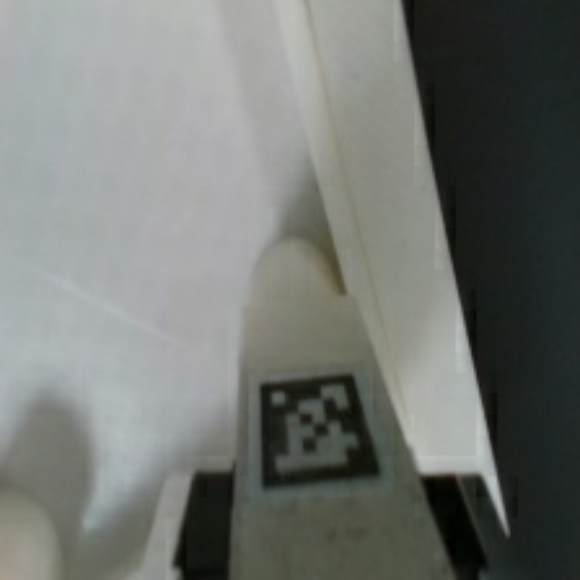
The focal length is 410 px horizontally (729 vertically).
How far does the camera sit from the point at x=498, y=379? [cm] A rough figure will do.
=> ~15 cm.
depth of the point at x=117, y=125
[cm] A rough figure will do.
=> ~13 cm.
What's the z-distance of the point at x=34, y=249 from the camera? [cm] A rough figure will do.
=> ~13 cm.
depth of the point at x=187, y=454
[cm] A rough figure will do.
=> ~15 cm.
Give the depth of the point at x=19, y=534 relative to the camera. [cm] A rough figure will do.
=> ~14 cm.
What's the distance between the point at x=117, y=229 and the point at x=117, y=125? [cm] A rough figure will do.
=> ~2 cm.
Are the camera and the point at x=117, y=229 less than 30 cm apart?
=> Yes.
